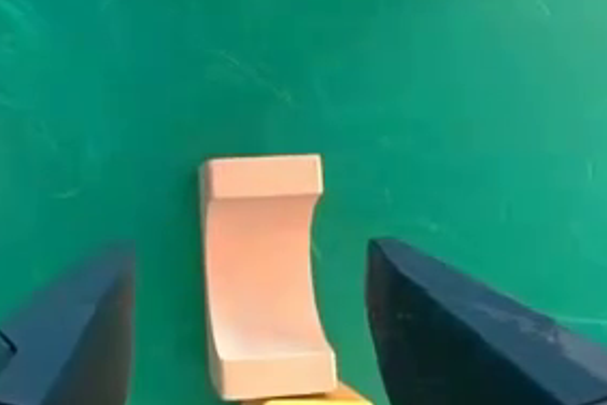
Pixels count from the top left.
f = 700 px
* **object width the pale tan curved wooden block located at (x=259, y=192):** 0.030 m
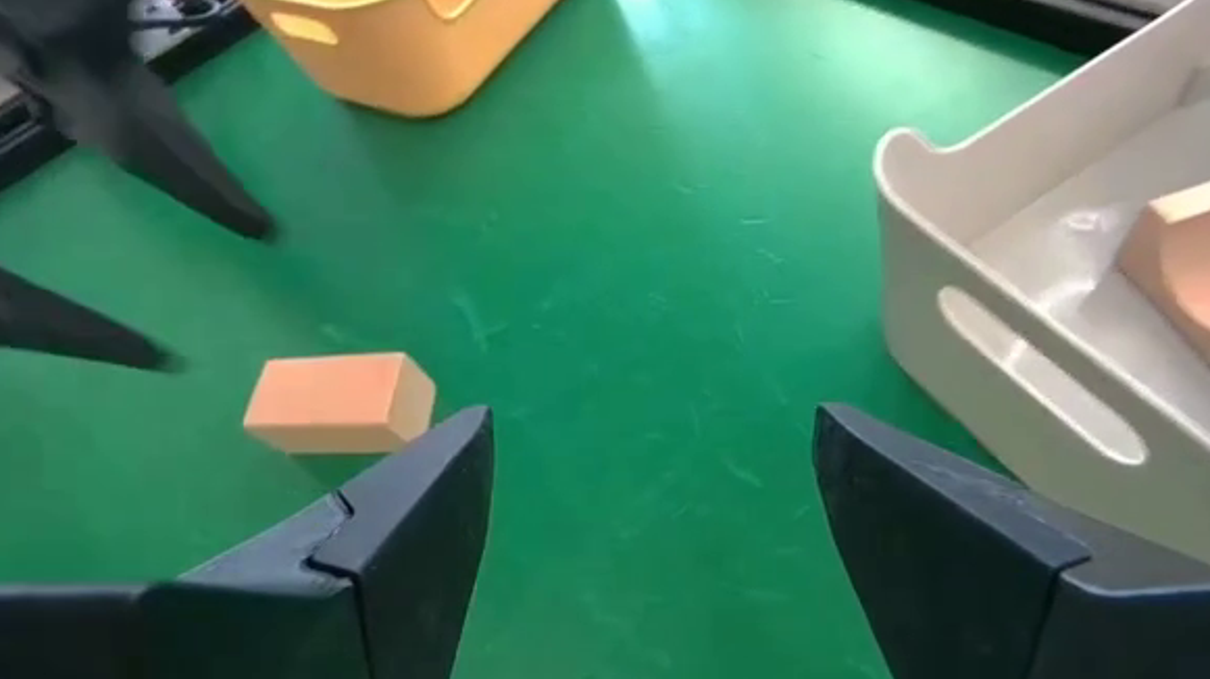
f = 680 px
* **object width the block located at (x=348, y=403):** 0.036 m
